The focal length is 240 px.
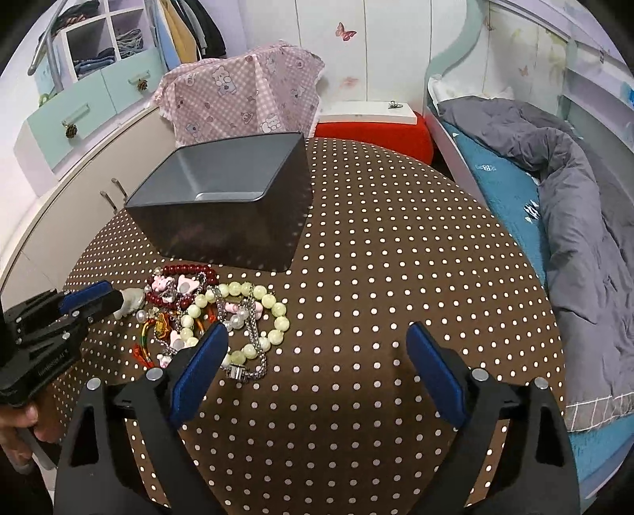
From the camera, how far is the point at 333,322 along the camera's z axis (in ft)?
0.49

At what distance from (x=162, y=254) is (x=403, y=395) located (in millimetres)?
232

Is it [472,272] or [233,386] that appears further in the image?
[472,272]

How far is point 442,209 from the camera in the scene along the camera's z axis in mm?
200

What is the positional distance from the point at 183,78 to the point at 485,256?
1126mm

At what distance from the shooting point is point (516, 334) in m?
0.12

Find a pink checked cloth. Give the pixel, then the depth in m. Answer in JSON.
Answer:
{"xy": [246, 99], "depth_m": 0.750}

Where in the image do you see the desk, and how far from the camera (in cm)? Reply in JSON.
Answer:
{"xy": [396, 258], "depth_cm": 17.4}

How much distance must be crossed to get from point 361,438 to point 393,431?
18mm

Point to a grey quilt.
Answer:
(563,190)

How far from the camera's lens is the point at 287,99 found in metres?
0.90

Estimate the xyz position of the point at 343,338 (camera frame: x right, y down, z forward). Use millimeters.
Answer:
(17, 49, 143)

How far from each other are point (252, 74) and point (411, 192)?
2.674 feet

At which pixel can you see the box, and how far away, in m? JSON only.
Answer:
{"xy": [226, 206], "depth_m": 0.133}

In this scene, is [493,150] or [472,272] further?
[493,150]

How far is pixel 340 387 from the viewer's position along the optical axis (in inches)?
4.89

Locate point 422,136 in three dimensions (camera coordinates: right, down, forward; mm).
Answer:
(574, -658, 1117)

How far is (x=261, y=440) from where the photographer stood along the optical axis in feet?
0.35

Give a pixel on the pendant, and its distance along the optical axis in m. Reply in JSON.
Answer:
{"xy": [129, 301], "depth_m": 0.166}

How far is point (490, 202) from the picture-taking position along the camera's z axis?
60.7 cm

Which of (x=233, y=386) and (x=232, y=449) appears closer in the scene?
(x=232, y=449)

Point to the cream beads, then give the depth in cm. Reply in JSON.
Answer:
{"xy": [258, 317], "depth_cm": 15.6}

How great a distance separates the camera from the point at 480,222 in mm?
187
